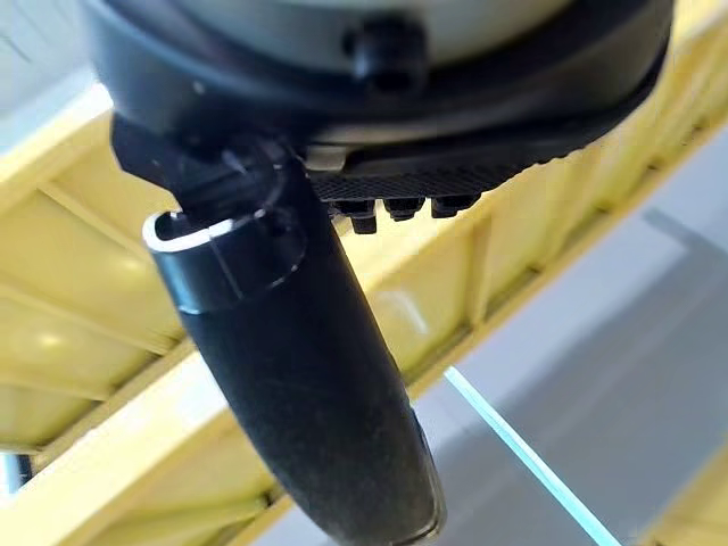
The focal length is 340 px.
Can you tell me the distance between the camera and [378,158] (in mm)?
63

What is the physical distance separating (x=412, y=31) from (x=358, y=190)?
0.035 metres

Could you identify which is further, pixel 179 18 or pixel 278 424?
pixel 278 424

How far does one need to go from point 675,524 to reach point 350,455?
58.4 cm

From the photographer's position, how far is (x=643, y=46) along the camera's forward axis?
0.049 m

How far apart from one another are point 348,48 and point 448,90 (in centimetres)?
1.5

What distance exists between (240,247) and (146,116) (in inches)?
1.00

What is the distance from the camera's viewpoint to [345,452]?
0.223 feet

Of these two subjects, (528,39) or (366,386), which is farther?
(366,386)

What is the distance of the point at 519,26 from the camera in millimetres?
44

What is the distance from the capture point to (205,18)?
0.140 ft

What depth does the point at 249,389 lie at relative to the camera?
0.201 ft

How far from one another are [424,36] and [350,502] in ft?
0.276

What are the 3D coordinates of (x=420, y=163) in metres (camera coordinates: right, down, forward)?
(0.011, -0.022, 0.064)

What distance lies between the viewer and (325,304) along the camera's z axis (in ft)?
0.196

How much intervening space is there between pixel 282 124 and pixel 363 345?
0.132 ft

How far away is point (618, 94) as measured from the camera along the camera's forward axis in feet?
0.178

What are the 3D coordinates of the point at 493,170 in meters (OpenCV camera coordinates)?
(0.025, -0.022, 0.067)

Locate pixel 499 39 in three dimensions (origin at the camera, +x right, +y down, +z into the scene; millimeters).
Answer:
(18, -32, 45)

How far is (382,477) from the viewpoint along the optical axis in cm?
7.3
